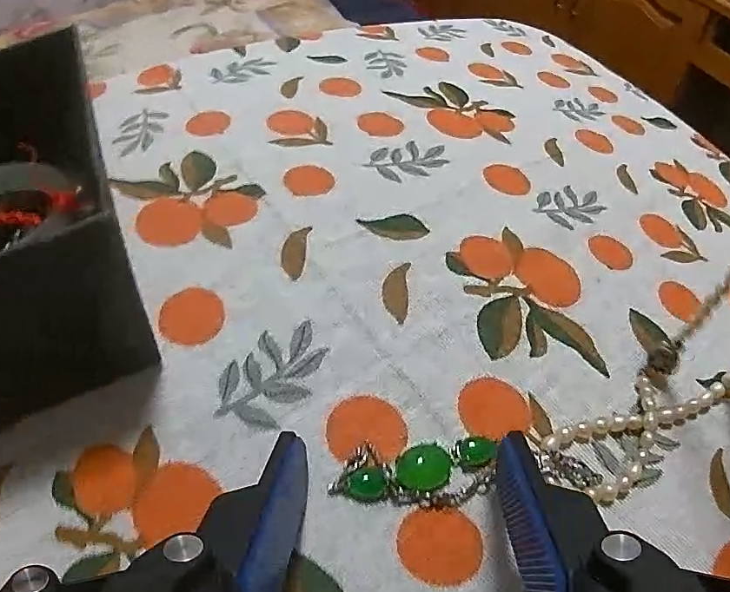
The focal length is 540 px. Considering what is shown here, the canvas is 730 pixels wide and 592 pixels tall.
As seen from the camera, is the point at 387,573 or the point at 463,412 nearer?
the point at 387,573

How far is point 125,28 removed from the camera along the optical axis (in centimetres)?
96.7

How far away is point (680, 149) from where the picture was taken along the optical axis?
0.261m

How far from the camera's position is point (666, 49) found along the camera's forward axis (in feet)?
3.406

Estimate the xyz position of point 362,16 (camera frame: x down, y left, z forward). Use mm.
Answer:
(-596, 13, 1031)

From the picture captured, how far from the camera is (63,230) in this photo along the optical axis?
3.77 inches

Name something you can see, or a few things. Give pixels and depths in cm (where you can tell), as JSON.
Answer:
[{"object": "green-stone bracelet", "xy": [414, 470]}, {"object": "orange-print cloth", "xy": [405, 209], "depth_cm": 19.6}]

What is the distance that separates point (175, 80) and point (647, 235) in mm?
239

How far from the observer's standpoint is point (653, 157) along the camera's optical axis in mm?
249

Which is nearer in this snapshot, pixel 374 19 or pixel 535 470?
pixel 535 470

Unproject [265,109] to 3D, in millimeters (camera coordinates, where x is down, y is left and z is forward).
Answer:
(-86, 47, 233)

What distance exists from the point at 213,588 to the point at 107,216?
0.073 metres

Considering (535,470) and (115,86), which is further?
(115,86)

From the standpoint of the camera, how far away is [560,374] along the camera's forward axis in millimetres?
154

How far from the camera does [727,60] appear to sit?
2.992 feet

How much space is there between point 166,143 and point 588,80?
256mm

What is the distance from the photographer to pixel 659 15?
1013mm

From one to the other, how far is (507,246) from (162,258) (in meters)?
0.121
